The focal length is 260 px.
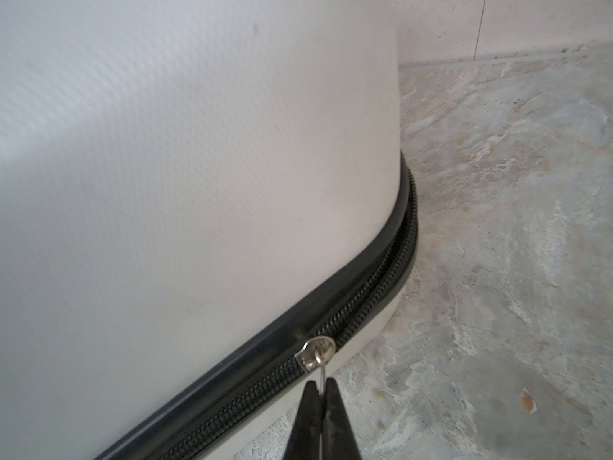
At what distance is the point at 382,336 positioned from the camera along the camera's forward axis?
191 mm

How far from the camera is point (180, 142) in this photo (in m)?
0.048

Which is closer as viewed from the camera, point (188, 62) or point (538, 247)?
point (188, 62)

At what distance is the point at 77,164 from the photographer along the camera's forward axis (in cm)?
4.4

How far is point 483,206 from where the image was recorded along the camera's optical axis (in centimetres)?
21.3

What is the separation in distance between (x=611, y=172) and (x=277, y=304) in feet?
0.895

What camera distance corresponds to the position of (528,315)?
0.166 meters

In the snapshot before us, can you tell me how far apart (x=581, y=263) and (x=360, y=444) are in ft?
0.622

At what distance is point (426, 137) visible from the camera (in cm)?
27.0

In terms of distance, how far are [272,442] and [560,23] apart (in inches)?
18.03

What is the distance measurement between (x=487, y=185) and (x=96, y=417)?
27.4 centimetres

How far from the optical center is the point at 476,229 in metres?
0.207

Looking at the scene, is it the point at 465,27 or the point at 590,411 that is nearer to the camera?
the point at 590,411

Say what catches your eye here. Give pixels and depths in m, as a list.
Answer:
- luggage (159, 179): 0.048 m

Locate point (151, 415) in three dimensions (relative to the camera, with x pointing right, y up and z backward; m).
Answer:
(-0.046, -0.052, -0.076)

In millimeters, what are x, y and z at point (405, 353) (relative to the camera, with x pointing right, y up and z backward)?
(72, -84, -180)

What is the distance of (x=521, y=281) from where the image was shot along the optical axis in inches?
6.99

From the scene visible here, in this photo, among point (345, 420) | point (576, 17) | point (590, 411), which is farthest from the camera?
point (576, 17)
